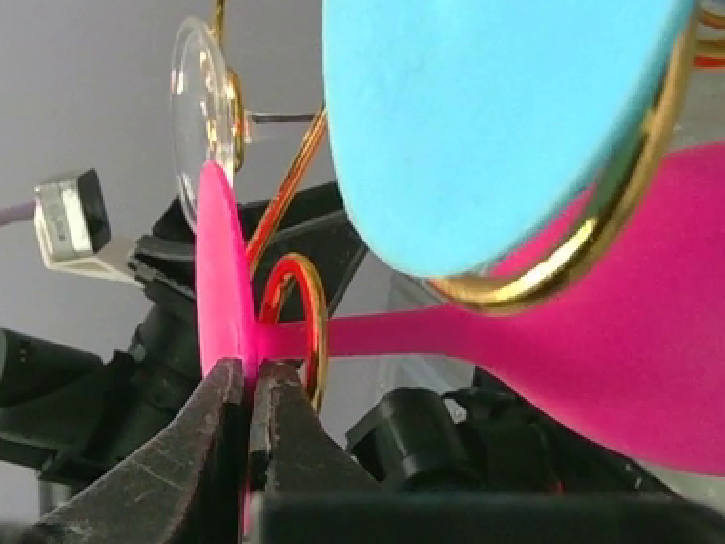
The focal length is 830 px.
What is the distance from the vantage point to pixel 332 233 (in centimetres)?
40.9

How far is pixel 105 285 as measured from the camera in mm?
767

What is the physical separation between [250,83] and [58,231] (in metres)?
0.370

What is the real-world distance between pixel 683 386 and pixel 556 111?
0.104 metres

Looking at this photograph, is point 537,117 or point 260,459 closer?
point 537,117

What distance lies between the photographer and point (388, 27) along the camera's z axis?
10.5cm

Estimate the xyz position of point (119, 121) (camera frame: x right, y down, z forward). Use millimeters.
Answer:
(-217, -134, 718)

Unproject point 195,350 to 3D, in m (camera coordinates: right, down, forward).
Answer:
(-0.091, 0.042, 0.441)

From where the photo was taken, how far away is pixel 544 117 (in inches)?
2.84

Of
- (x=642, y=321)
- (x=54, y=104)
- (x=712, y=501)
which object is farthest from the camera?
(x=54, y=104)

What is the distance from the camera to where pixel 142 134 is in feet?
2.396

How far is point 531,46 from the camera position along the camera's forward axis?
0.076 meters

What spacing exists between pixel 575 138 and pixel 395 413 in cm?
54.1

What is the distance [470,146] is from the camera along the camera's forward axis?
0.274 ft

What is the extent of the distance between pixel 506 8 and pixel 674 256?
0.292ft

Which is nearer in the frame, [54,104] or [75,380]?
[75,380]

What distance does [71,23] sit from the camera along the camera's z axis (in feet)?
2.216

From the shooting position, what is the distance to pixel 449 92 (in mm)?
89

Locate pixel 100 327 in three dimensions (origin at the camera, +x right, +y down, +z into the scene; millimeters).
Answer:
(-254, 53, 779)

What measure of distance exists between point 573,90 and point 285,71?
716 mm

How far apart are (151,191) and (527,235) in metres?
0.713

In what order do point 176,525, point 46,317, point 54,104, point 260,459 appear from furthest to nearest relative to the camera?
point 46,317 > point 54,104 > point 260,459 > point 176,525
